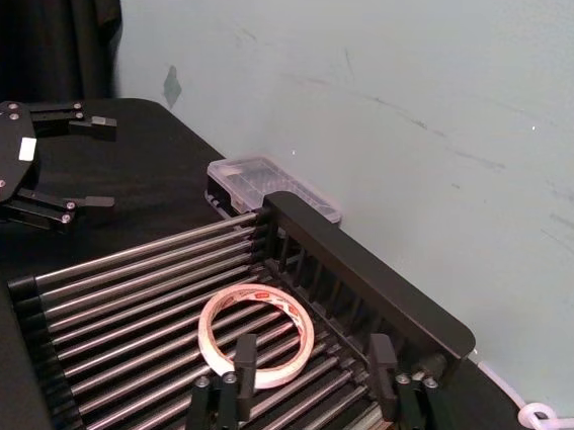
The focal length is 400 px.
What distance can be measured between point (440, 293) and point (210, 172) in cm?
29.8

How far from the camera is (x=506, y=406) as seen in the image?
1.044 ft

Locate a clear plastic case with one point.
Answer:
[267,184]

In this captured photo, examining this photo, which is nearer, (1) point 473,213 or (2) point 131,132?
(1) point 473,213

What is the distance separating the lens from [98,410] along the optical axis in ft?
0.867

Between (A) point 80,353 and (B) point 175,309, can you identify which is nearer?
(A) point 80,353

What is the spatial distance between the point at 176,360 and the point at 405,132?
0.275 meters

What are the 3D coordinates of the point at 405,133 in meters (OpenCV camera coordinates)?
(0.108, -0.075, 0.364)

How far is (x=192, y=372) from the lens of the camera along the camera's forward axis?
0.292 meters

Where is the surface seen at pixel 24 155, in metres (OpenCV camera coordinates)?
(-0.178, -0.040, 0.276)

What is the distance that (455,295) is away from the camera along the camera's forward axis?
0.358m

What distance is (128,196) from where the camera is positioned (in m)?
0.498

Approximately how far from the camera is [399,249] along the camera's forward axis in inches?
15.74

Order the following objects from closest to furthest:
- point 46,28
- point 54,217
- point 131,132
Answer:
point 54,217 < point 131,132 < point 46,28

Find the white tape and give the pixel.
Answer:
[255, 335]

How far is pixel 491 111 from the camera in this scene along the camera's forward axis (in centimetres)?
29.8

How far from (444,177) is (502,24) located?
12.1cm

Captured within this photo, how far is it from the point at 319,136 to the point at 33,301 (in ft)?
1.041

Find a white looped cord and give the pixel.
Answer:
[541, 419]

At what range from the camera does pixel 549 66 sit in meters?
0.262
